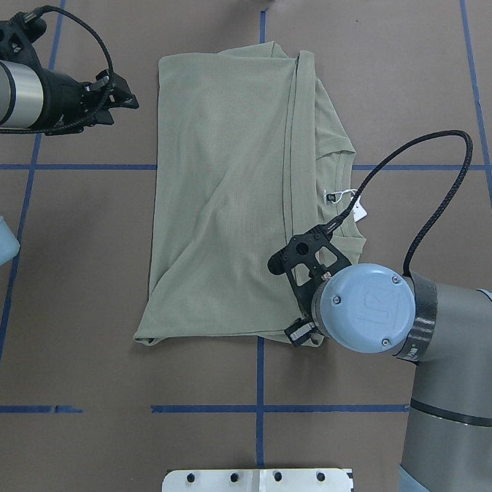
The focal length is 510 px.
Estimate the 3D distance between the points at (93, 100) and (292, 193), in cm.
35.4
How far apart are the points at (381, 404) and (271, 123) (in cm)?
50.6
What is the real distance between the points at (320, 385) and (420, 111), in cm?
52.4
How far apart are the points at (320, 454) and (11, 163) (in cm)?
70.6
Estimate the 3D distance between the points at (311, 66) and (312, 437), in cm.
64.4
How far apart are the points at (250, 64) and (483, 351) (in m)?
0.694
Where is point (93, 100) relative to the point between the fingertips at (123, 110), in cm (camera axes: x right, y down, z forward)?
-0.7, 1.2, -10.9
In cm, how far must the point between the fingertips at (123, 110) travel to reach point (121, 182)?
15.5
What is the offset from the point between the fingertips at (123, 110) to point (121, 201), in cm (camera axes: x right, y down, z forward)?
-3.1, 13.2, 9.7
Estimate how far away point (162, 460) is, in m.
0.732
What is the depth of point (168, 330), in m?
0.776
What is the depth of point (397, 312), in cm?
43.2
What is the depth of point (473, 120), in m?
0.938
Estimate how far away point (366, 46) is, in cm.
99.1
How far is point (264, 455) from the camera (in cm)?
73.5
